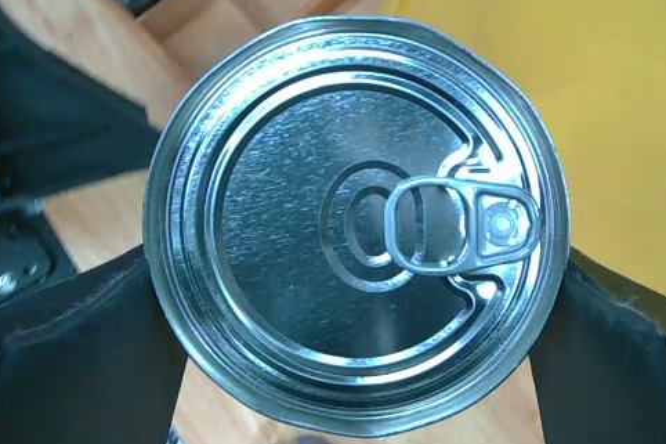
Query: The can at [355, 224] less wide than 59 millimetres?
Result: No.
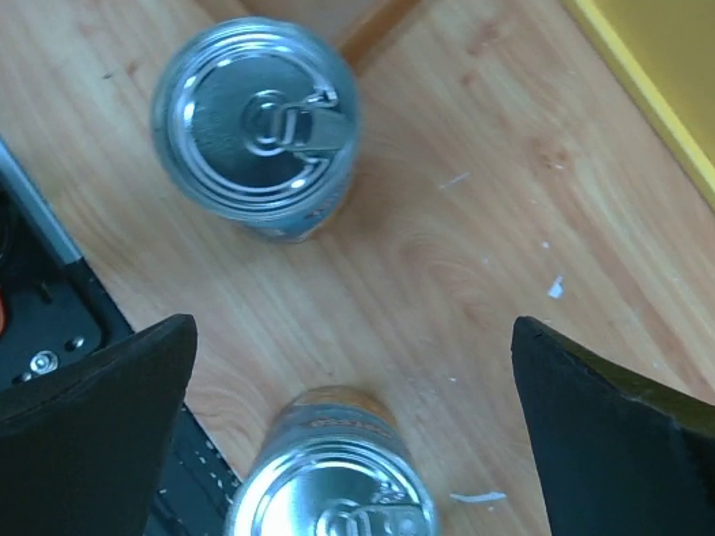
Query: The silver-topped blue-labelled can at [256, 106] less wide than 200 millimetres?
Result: Yes.
